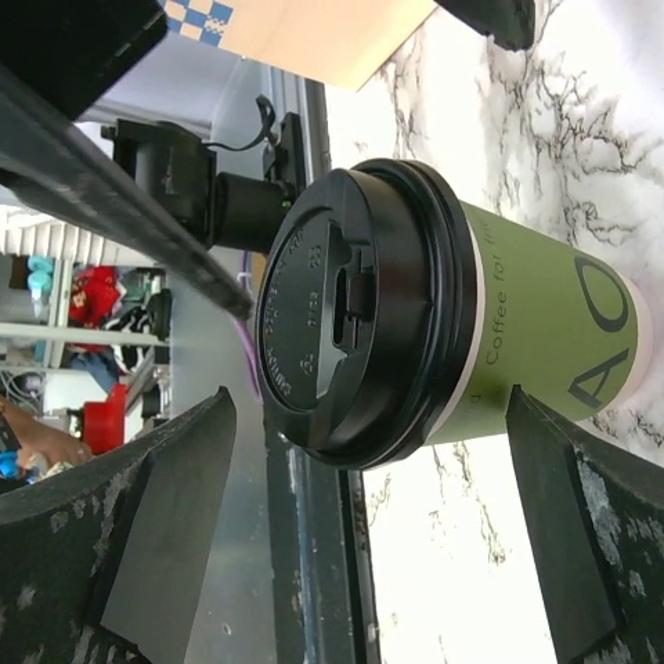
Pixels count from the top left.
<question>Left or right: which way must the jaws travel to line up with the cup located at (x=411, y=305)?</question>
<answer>To center on the cup located at (x=411, y=305), the arm must translate right.</answer>
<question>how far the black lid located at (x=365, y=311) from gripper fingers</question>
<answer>The gap between the jaw tips and the black lid located at (x=365, y=311) is about 3.5 cm.</answer>
